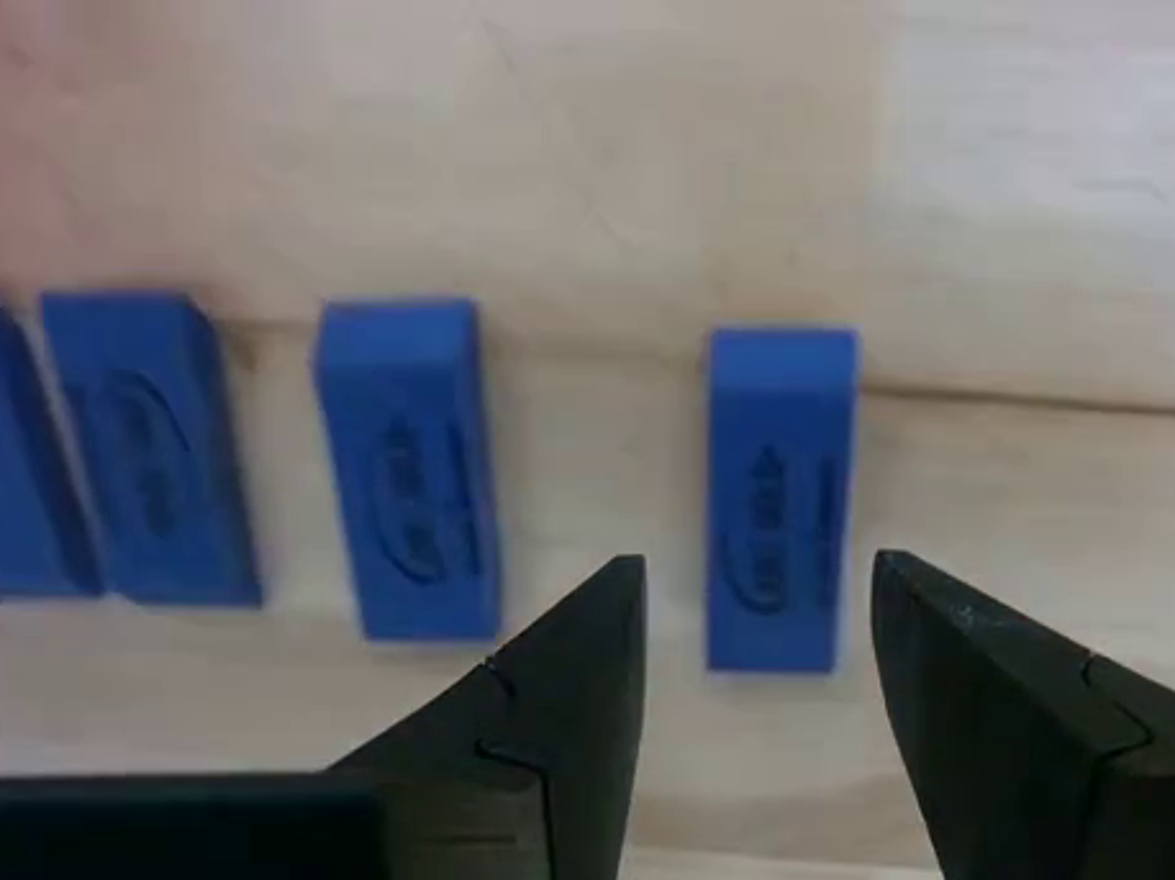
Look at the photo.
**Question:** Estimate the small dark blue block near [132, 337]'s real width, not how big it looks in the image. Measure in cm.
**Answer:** 2.1 cm.

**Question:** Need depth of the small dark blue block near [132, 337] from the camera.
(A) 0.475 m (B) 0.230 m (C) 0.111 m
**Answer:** (C) 0.111 m

